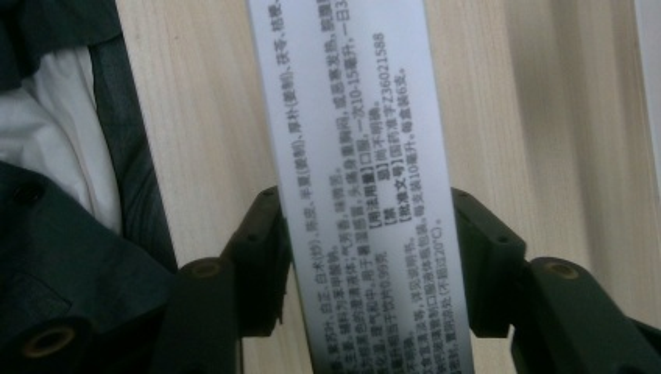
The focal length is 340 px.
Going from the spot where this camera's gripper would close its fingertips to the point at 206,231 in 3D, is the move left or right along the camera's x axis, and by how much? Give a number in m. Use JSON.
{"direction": "left", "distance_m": 0.064}

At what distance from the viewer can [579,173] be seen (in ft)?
0.505

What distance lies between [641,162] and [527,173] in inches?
2.11

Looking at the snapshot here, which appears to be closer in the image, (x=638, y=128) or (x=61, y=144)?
(x=638, y=128)

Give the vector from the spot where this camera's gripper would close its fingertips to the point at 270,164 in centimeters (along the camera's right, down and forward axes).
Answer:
(-3.5, -1.6, 3.7)

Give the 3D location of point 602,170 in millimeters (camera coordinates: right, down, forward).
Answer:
(125, -7, 154)

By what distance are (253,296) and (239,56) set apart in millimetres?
106

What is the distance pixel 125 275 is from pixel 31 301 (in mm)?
53

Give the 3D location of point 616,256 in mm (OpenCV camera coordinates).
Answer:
(136, 33, 159)

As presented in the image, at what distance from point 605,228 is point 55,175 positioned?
30.4cm

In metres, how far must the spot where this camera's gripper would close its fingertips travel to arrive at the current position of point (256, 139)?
0.060

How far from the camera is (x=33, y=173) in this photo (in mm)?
201

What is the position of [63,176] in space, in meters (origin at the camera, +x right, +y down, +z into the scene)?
(-0.165, -0.006, 0.208)

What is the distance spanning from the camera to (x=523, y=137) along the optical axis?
15.1 cm

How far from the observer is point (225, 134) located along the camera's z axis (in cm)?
14.7

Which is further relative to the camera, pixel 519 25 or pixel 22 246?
pixel 22 246

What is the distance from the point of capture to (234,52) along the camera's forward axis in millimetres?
143

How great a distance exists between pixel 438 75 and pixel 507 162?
0.164ft

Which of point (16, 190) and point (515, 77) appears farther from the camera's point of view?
point (16, 190)

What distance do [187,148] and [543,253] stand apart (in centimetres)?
16.9

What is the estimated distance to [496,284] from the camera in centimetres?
7.2

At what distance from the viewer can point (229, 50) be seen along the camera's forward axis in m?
0.143

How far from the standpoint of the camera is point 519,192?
15.4cm

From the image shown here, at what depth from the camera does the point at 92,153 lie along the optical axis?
0.214 meters

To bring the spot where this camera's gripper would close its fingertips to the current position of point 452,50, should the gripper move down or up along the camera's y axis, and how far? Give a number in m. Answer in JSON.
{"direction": "up", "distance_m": 0.066}
